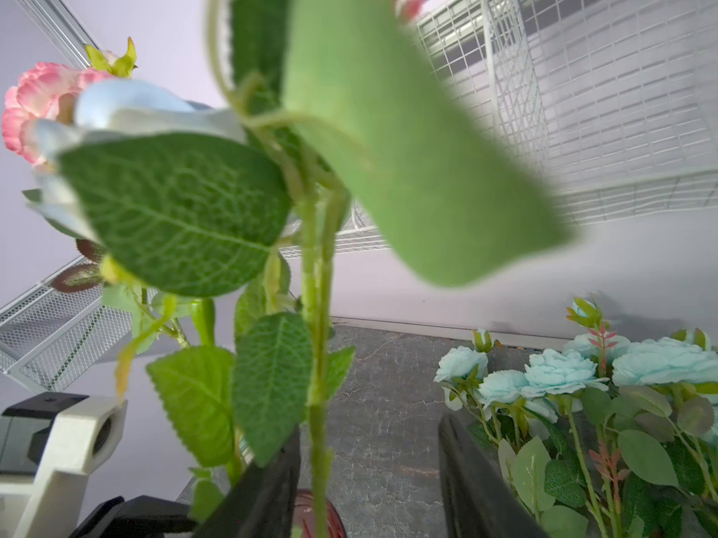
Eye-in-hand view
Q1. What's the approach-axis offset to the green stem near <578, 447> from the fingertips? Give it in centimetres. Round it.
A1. Along the tool axis, the green stem near <578, 447> sits beyond the tool tip by 12 cm.

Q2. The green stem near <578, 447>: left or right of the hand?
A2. The side of the gripper that the green stem near <578, 447> is on is the right.

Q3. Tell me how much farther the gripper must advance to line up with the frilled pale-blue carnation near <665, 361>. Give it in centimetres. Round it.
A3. The axial distance from the jaws to the frilled pale-blue carnation near <665, 361> is 13 cm.

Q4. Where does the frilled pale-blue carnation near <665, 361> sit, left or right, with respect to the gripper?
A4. Relative to the end effector, the frilled pale-blue carnation near <665, 361> falls on the right.

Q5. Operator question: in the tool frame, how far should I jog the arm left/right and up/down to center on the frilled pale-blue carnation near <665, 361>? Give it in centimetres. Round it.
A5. To center the frilled pale-blue carnation near <665, 361> on the tool axis, the gripper moves 25 cm right and 9 cm down.

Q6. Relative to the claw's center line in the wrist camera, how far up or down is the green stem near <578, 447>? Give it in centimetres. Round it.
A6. To bring the jaws onto the green stem near <578, 447> vertically in the wrist view, the gripper should travel 18 cm down.

